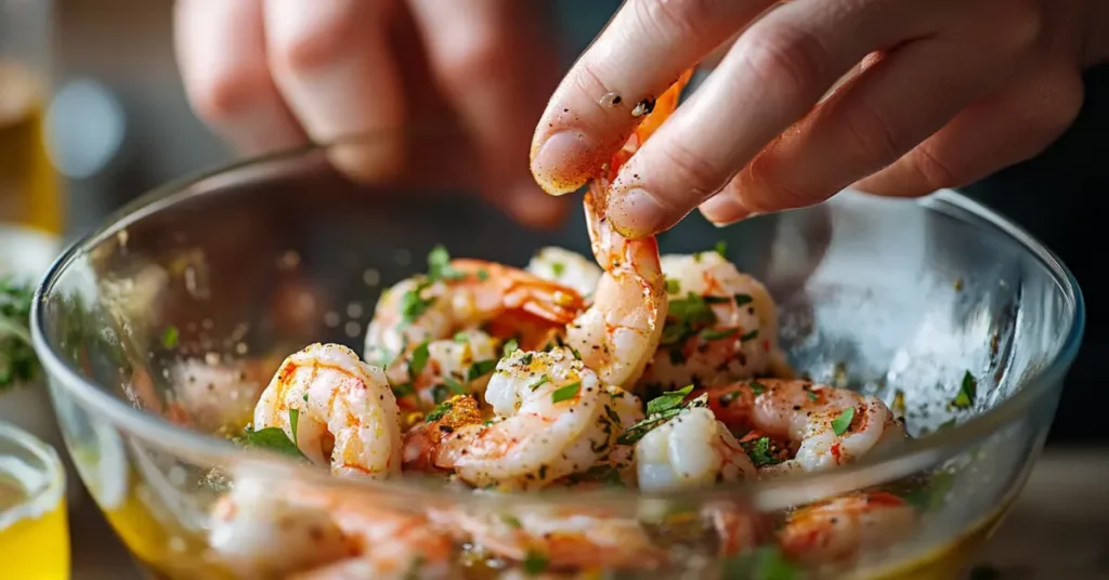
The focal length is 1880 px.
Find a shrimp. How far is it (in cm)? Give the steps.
Location: (622, 277)
Edges: (611, 384), (685, 74)
Span in pixels = √((685 - 611)² + (384 - 74)²) = 319 px
True span ≈ 7.2 cm
Distance from the camera = focal length · true span / span in pixels = 1880 · 7.2 / 319 = 42.4 cm
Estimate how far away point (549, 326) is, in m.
0.47
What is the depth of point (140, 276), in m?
0.47
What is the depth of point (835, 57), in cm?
37.4
